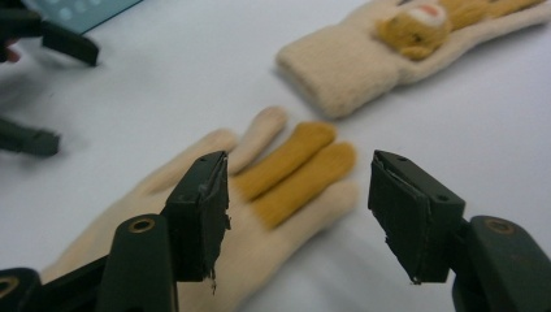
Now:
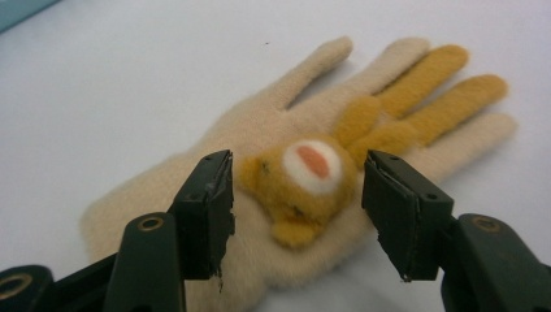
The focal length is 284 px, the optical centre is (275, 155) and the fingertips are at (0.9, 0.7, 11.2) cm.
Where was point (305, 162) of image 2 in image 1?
[424, 9]
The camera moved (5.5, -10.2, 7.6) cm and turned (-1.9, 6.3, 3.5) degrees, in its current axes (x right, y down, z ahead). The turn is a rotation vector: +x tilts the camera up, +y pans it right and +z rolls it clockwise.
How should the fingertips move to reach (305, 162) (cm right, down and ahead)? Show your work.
Match in image 1: (424, 9)
Lens distortion: small
Without the rotation = (424, 9) rotated by (1.9, -6.3, -3.5) degrees = (379, -3)
Shift in y = -3 - 162 = -165 px
Pixels from centre = -3 - 155 = -158 px
Depth = (focal length * move down - pixels from centre * move ahead) / shift = (284 * (-10.2) - (-158) * 7.6) / (-165) = (-2896.8 - (-1200.8)) / (-165) = -1696 / (-165) = 10.3 cm
Right of the camera = (x - centre x) * depth / focal length = (305 - 275) * 10.3 / 284 = 1.1 cm
Down from the camera = (y - centre y) * depth / focal length = (162 - 155) * 10.3 / 284 = 0.3 cm
From the fingertips = (right, down, depth) - fingertips = (1.1, 0.3, 10.3) - (0.9, 0.7, 11.2) = (0.2, -0.4, -0.9) cm
Is that point where the fingertips would close? yes
